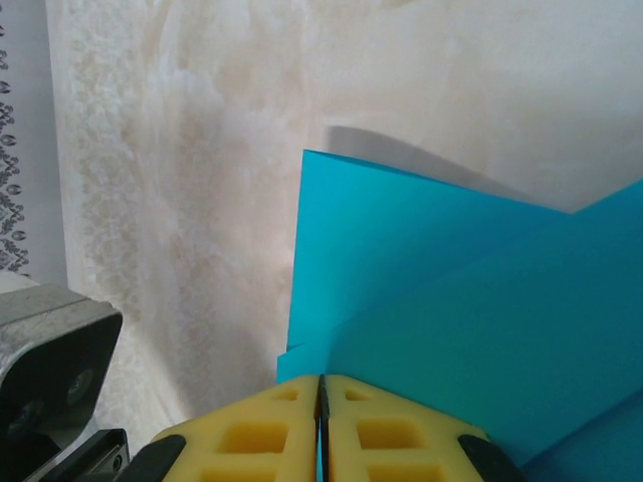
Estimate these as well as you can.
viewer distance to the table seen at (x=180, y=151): 6.5 inches.
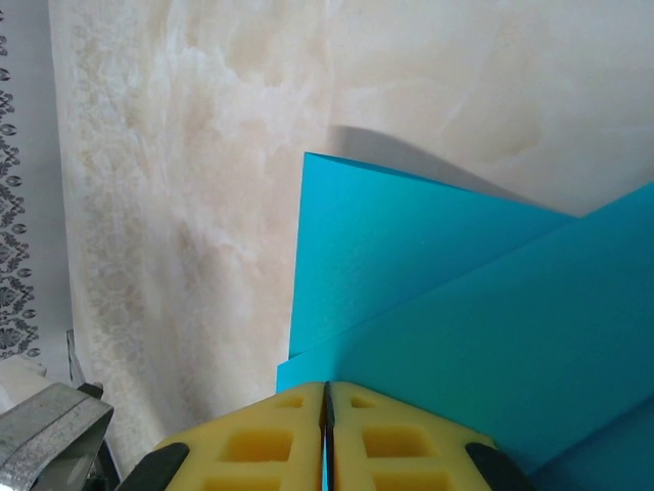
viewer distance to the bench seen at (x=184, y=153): 6.5 inches.
